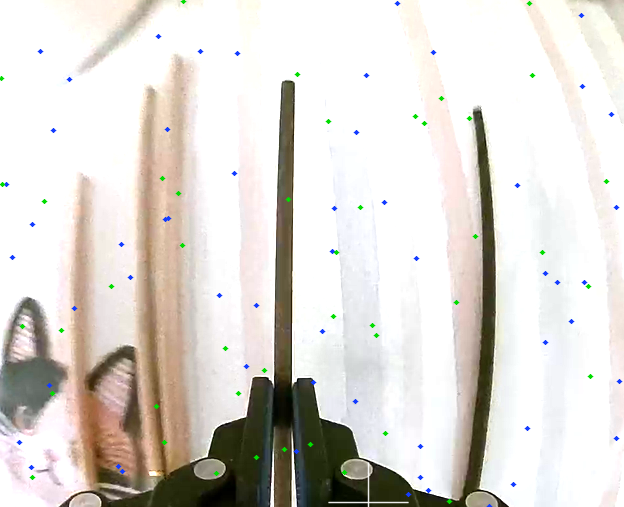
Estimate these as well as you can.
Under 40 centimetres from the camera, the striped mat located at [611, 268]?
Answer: Yes.
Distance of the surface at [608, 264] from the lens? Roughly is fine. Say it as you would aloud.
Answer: Nineteen centimetres.
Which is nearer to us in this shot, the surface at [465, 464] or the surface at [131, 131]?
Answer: The surface at [465, 464].
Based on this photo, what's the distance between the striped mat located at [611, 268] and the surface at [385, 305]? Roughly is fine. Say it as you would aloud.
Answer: Fourteen centimetres.
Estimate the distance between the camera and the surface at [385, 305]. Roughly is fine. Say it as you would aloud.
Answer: Nineteen centimetres.
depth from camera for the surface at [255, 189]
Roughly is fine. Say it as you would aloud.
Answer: Twenty-one centimetres.
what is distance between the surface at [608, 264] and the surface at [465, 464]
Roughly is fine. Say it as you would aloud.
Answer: Fourteen centimetres.
